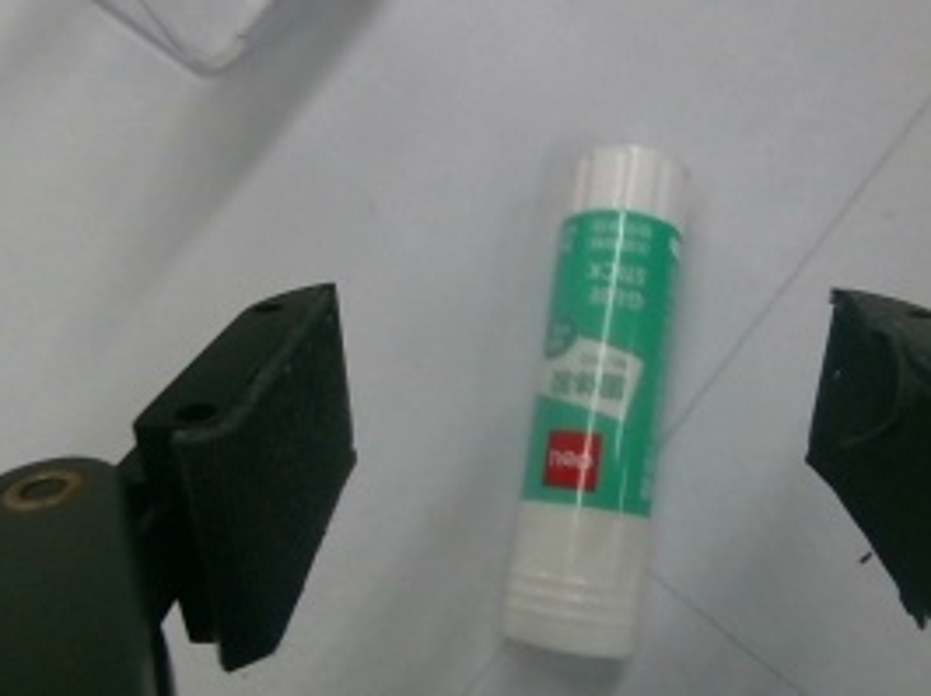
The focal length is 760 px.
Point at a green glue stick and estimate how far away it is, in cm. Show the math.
Position in the image: (575, 585)
Edges: (566, 652), (640, 147)
Size in pixels = √((640 - 566)² + (652 - 147)²) = 510 px
Physical size ≈ 9.4 cm
Distance from the camera = focal length × physical size / size in pixels = 760 × 9.4 / 510 = 14.0 cm
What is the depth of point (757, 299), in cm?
16.4
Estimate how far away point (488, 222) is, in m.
0.169
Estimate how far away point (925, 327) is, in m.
0.095
